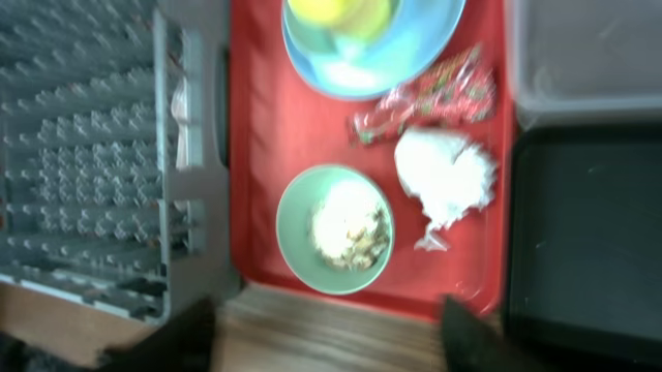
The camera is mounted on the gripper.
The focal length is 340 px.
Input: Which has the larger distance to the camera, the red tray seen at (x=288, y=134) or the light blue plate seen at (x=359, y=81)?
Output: The farther one is the red tray.
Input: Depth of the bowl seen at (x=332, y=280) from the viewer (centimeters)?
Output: It's roughly 34.3 centimeters from the lens.
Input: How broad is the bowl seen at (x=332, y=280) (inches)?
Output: 5.0 inches
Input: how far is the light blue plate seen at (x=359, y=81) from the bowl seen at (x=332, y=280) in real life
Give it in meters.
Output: The distance is about 0.203 meters.
